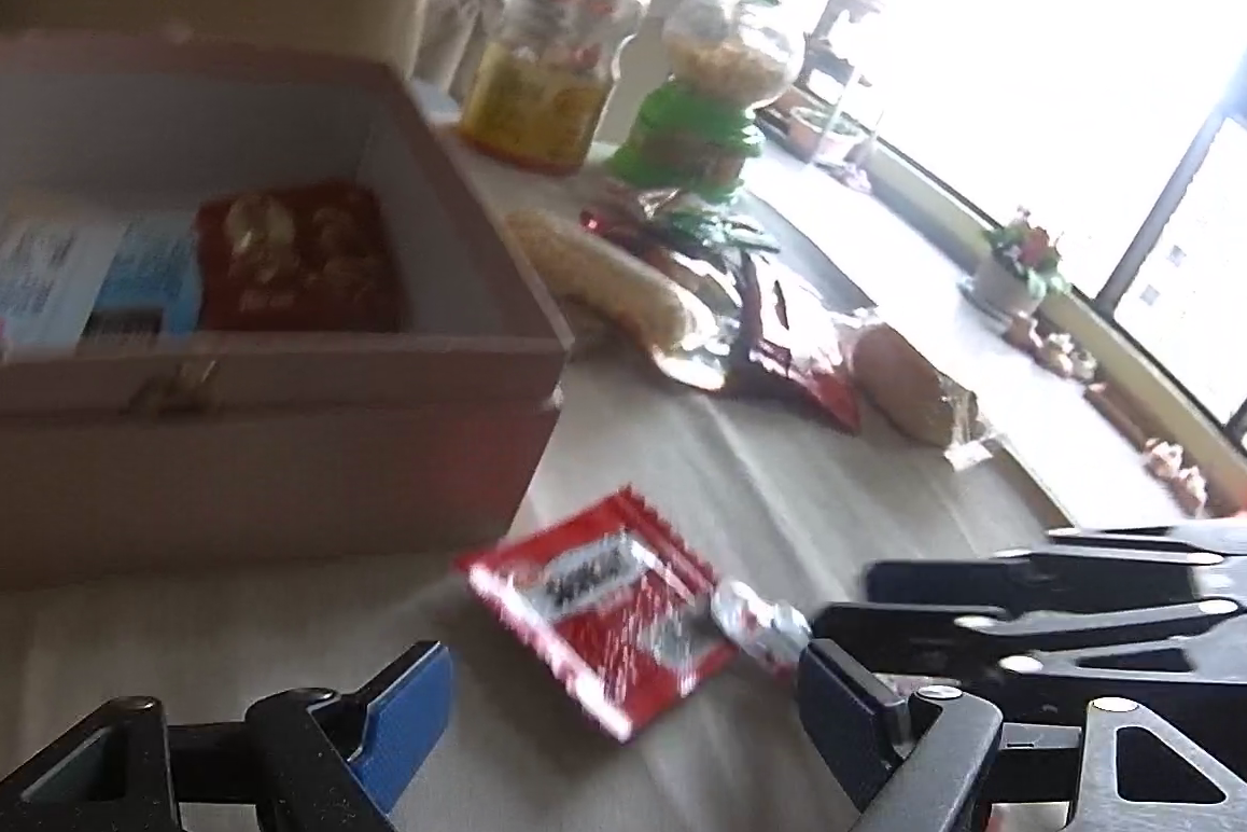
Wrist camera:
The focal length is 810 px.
How far should the jaws open to grab the red packet at (x=608, y=596) in centimetres? Number only. 5.9
which is nearer, the pink box or the red packet at (x=608, y=596) pink box
